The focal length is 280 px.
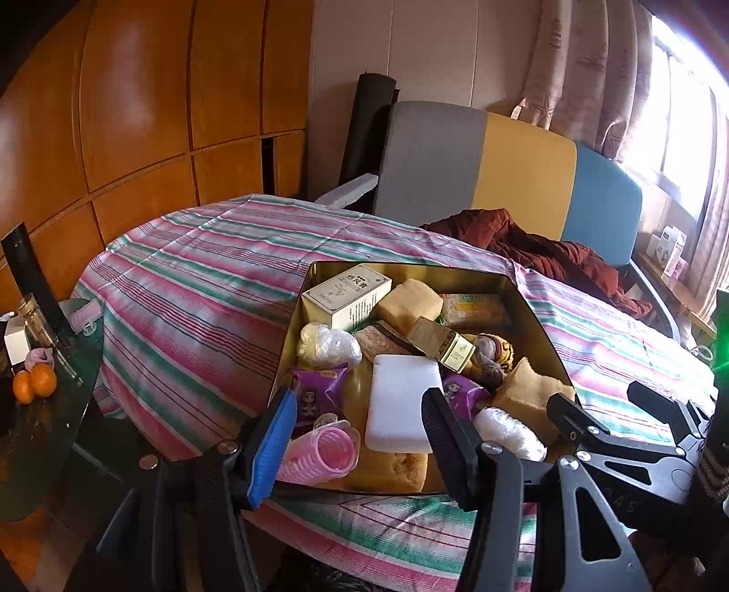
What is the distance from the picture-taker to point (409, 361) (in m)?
0.239

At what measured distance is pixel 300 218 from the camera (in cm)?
59.5

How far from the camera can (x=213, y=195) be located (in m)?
0.863

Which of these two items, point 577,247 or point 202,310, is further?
point 577,247

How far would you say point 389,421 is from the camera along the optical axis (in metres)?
0.183

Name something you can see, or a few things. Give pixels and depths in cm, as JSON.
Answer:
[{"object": "white block", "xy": [403, 403], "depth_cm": 19.7}, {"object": "pink cup", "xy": [326, 453], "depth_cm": 16.3}, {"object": "sponge", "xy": [392, 465], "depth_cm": 17.5}]

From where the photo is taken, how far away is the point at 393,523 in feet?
0.569

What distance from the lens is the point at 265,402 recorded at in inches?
9.96

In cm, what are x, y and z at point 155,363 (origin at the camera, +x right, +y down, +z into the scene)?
(-24.5, 5.4, 27.2)

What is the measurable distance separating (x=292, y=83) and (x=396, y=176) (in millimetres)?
720

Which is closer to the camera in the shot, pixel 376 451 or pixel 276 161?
pixel 376 451

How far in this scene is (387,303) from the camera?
32.5 cm

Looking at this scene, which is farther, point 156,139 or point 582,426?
point 156,139

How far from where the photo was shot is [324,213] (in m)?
0.620

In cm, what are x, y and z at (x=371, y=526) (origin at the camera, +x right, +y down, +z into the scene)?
(1.0, 15.9, 17.3)

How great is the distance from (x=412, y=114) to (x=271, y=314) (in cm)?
100.6

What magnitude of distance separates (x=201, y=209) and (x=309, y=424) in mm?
725

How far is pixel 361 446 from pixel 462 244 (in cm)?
49.0
